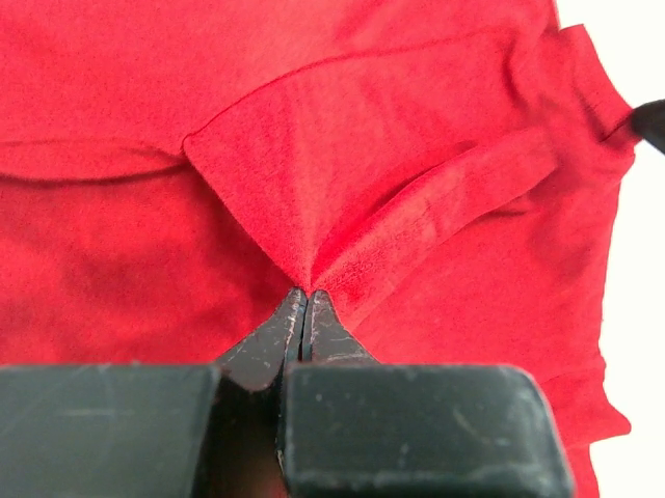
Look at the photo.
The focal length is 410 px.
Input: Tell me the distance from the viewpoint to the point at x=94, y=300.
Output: 174 millimetres
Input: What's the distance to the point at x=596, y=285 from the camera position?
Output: 267 millimetres
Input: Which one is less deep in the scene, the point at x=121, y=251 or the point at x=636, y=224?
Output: The point at x=121, y=251
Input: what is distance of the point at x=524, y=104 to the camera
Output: 243 millimetres
